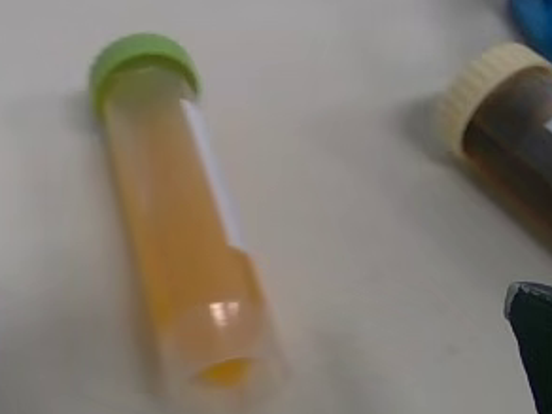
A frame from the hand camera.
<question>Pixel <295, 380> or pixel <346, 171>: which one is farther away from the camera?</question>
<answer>pixel <346, 171></answer>
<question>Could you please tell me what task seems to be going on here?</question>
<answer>Handling or sorting sample tubes</answer>
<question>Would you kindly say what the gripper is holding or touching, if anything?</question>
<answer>The gripper doesn't appear to be holding or touching anything.</answer>
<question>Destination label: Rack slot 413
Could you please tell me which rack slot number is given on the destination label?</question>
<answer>The destination label gives rack slot 413.</answer>
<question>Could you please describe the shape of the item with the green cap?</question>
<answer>A long cylinder</answer>
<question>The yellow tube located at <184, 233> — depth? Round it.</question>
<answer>The yellow tube located at <184, 233> sits about 0.17 meters away.</answer>
